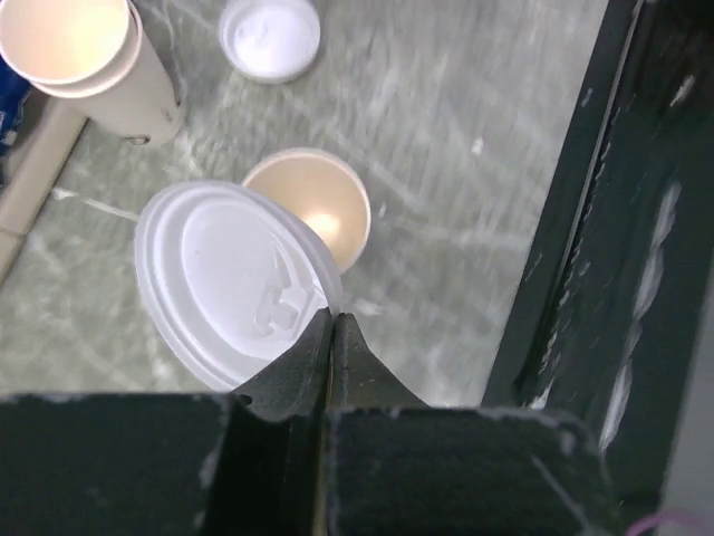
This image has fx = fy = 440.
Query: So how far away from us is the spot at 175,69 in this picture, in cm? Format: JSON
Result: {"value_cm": 41.6}
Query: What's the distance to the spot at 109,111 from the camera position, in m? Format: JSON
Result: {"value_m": 0.322}
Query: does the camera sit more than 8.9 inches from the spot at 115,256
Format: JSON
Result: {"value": true}
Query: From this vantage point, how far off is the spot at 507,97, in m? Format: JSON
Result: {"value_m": 0.407}
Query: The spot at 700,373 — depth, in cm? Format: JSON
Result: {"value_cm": 36.1}
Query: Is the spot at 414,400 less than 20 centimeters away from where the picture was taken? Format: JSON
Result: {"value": true}
